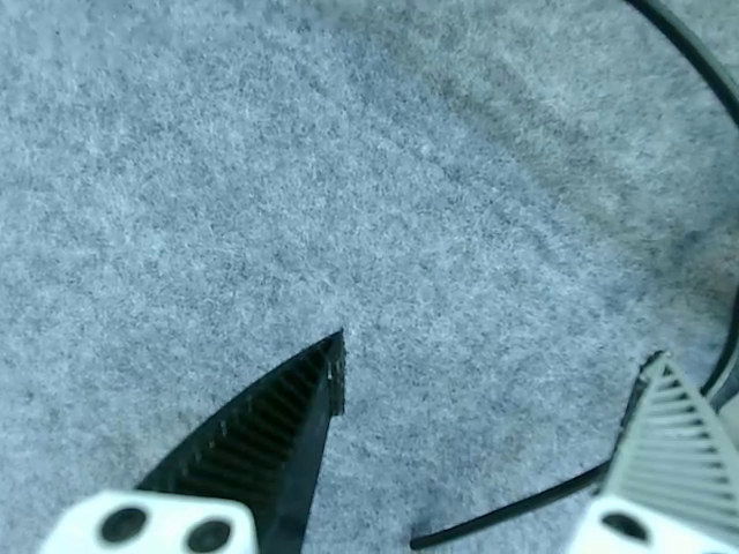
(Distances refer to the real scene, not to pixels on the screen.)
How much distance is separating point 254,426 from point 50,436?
96 mm

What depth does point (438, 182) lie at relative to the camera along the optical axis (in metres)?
0.138

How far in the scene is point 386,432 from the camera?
0.147 metres

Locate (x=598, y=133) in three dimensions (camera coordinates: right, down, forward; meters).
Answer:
(0.059, -0.037, 0.134)

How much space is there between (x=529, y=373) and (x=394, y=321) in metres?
0.039

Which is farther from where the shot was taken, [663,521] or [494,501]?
[494,501]

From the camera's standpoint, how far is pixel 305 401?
0.348 feet

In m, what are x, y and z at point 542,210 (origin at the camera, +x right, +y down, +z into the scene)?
(0.045, -0.017, 0.137)

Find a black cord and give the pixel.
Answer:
(508, 515)

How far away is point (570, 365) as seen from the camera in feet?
0.463

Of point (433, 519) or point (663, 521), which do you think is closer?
point (663, 521)

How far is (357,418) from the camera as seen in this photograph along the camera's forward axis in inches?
5.81

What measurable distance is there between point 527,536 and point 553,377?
0.046m

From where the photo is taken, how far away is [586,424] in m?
0.143

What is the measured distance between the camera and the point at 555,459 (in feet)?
0.474

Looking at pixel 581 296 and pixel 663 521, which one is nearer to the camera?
pixel 663 521

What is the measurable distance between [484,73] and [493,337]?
0.069 m

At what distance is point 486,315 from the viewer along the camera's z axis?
14.1cm
